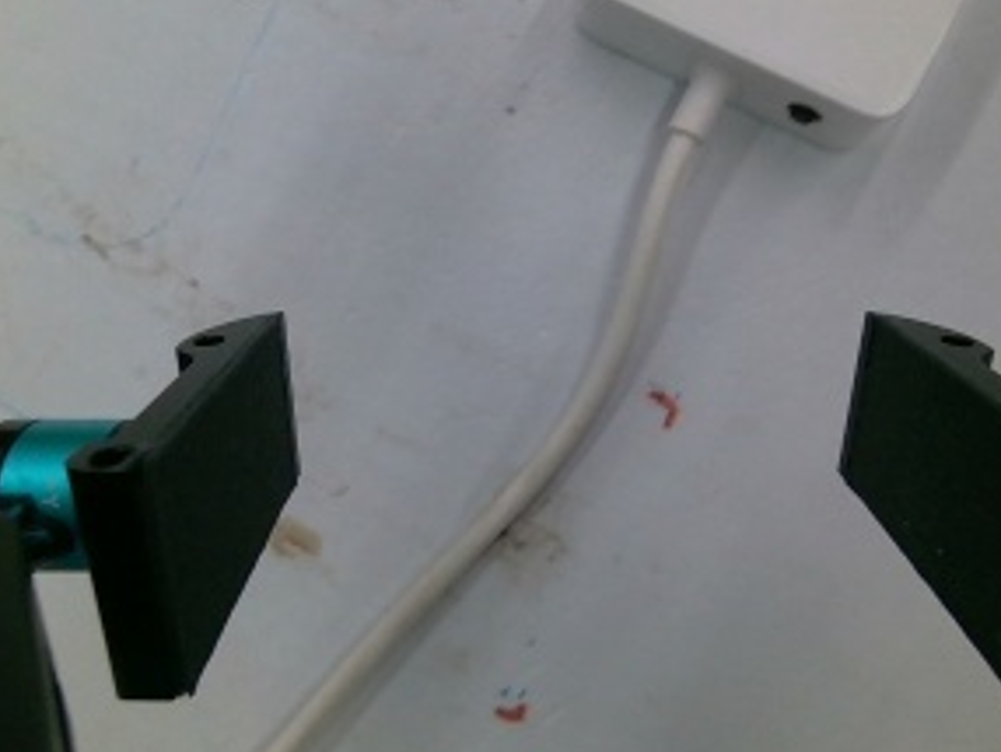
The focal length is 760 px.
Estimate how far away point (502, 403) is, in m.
0.216
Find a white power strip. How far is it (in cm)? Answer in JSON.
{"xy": [817, 8], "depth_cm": 17.7}
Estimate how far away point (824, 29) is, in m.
0.177
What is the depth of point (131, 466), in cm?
6.9
